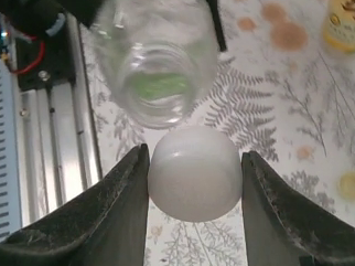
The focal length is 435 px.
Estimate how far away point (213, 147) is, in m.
0.139
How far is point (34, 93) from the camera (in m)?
0.532
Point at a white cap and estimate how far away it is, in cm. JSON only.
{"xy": [195, 173], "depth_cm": 13.9}
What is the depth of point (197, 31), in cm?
20.1
